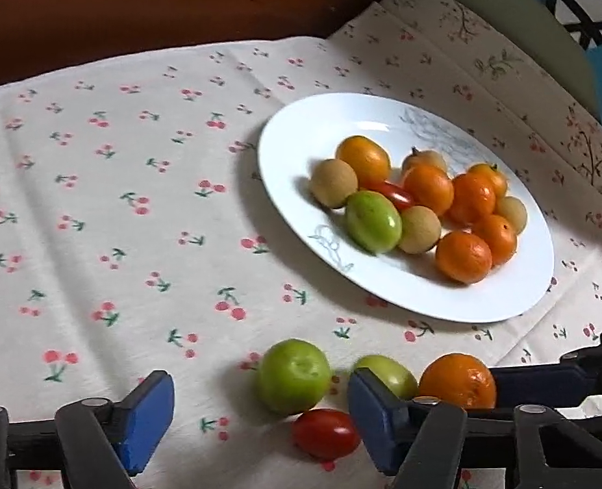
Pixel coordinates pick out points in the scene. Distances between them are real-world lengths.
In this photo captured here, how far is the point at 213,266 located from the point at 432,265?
12.0 cm

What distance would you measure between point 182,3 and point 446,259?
294mm

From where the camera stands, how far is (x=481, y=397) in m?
0.174

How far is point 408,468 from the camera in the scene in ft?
0.245

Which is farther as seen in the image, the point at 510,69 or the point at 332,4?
the point at 332,4

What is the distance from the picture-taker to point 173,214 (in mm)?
247

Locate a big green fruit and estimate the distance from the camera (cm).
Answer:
(293, 376), 17.5 cm

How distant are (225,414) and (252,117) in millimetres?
212

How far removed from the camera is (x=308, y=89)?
37.3 cm

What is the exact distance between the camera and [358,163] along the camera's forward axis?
0.908 ft

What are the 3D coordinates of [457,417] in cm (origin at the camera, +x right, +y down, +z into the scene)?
(3.3, 3.6, 9.3)

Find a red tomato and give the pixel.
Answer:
(326, 433)

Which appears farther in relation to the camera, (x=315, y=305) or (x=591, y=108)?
(x=591, y=108)

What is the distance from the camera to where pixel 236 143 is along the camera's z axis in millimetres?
301

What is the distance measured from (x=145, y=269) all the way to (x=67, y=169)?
3.32 inches

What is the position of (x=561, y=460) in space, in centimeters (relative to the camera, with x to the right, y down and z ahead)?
(5.0, 4.0, 7.5)

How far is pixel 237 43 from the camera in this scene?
39.1 cm

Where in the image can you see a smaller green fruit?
(388, 376)

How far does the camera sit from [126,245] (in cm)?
22.6

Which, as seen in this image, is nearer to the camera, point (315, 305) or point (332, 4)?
point (315, 305)
